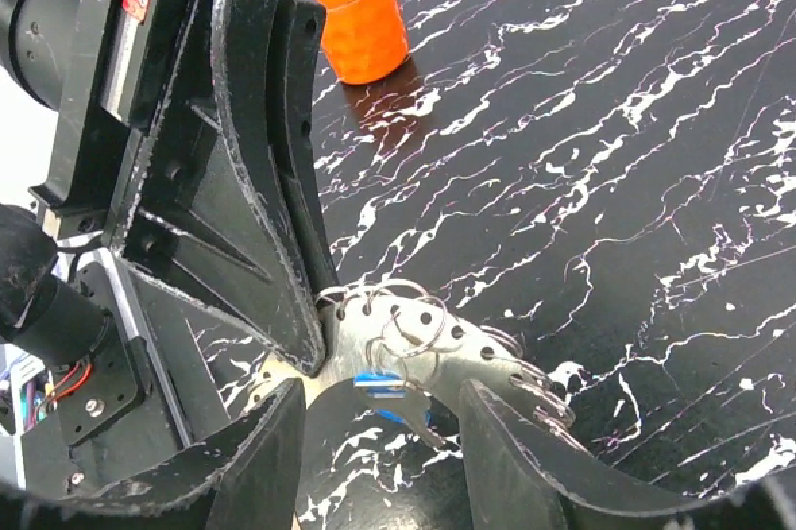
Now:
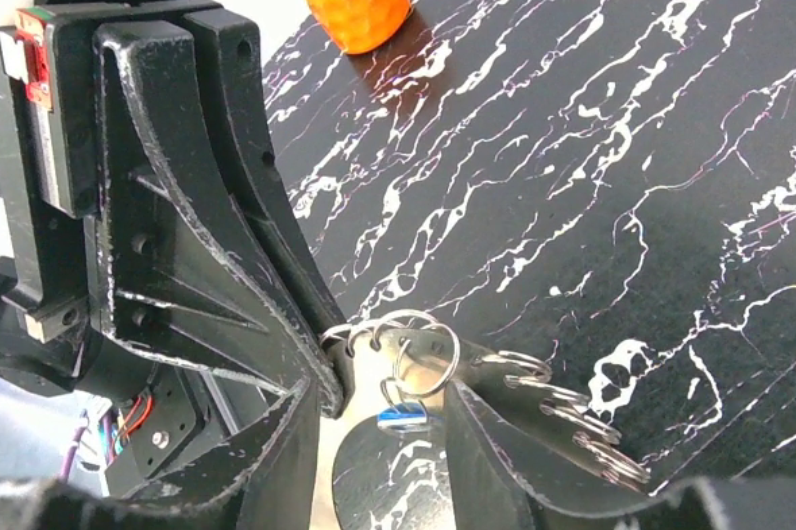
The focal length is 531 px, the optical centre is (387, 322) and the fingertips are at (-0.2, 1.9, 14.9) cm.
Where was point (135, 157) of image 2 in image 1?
[196, 87]
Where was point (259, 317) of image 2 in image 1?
[266, 264]
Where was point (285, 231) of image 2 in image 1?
[306, 193]
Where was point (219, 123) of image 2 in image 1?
[276, 80]
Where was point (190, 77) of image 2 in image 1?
[266, 32]
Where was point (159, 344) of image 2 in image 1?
[161, 272]
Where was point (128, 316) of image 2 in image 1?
[138, 239]
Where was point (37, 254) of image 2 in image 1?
[77, 154]
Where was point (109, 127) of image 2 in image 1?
[185, 53]
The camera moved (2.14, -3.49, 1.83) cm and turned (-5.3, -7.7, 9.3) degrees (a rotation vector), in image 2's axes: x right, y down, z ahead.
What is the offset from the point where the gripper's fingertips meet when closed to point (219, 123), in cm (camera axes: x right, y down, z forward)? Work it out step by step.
Match in image 1: (276, 80)
Lens distortion: small
Without the rotation = (276, 80) rotated by (5.3, 7.7, -9.3) degrees = (303, 41)
Parallax in x = 303 - 219 = 84 px
Pixels from centre = 303 - 387 = -84 px
Depth = (focal length · move right - pixels from centre · move ahead) / parallax = (531 · 2.14 - (-84) · 1.83) / 84 = (1136.34 - (-153.72)) / 84 = 1290.06 / 84 = 15.4 cm
Right of the camera = (x - centre x) · depth / focal length = (219 - 387) · 15.4 / 531 = -4.9 cm
Down from the camera = (y - centre y) · depth / focal length = (123 - 322) · 15.4 / 531 = -5.8 cm
Offset = (right, down, depth) - fingertips = (-4.9, -5.8, 15.4) - (-0.2, 1.9, 14.9) = (-4.7, -7.7, 0.5) cm
Would closing now pinch that exact spot? no
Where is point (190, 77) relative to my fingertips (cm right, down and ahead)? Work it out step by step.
Match in image 1: (266, 32)
Lens distortion: small
Without the rotation = (266, 32) rotated by (5.3, 7.7, -9.3) degrees = (284, -7)
Parallax in x = 284 - 190 = 94 px
Pixels from centre = 284 - 387 = -103 px
Depth = (focal length · move right - pixels from centre · move ahead) / parallax = (531 · 2.14 - (-103) · 1.83) / 94 = (1136.34 - (-188.49)) / 94 = 1324.83 / 94 = 14.1 cm
Right of the camera = (x - centre x) · depth / focal length = (190 - 387) · 14.1 / 531 = -5.2 cm
Down from the camera = (y - centre y) · depth / focal length = (77 - 322) · 14.1 / 531 = -6.5 cm
Offset = (right, down, depth) - fingertips = (-5.2, -6.5, 14.1) - (-0.2, 1.9, 14.9) = (-5.0, -8.4, -0.8) cm
Would closing now pinch that exact spot? no
